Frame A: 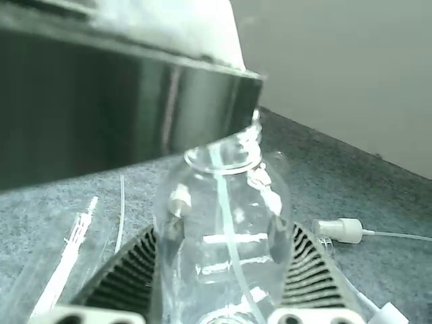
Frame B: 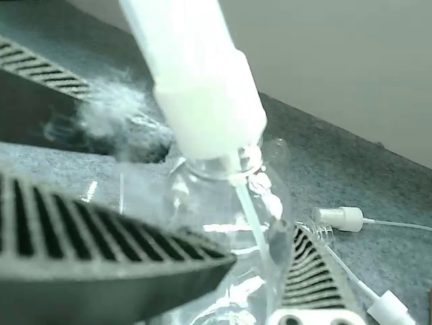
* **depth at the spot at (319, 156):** 38.9 centimetres
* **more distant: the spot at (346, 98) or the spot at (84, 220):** the spot at (346, 98)
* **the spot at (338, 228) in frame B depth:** 28.7 centimetres
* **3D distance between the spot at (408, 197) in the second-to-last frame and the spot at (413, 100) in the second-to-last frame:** 12.6 centimetres
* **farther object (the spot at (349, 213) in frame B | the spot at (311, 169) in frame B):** the spot at (311, 169) in frame B
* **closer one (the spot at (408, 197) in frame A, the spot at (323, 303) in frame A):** the spot at (323, 303) in frame A
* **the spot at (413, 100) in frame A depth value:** 39.5 centimetres
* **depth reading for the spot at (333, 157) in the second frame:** 39.3 centimetres
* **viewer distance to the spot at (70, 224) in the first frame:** 25.0 centimetres
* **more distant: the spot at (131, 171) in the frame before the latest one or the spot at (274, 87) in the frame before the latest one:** the spot at (274, 87) in the frame before the latest one
